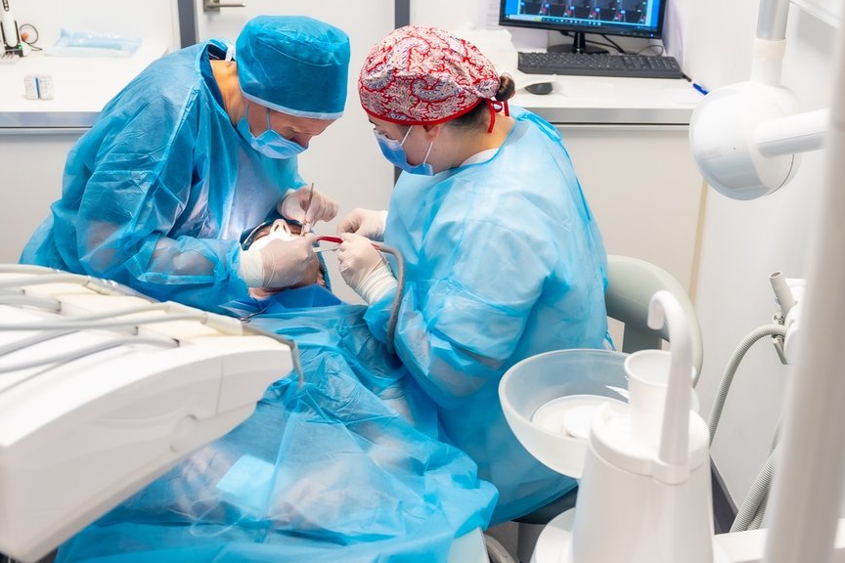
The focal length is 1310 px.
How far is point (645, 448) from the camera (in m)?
1.547
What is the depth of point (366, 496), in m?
2.015
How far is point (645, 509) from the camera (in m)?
1.550
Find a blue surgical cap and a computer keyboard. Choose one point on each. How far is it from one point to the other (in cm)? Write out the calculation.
Blue surgical cap: pixel (293, 65), depth ~ 252.4 cm
Computer keyboard: pixel (600, 64), depth ~ 370.1 cm
Gap across the image ~ 74.7 cm
Depth gap = 370.1 - 252.4 = 117.7 cm
Distance = sqrt(gap across the image**2 + depth gap**2) = sqrt(74.7**2 + 117.7**2) = 139.4 cm
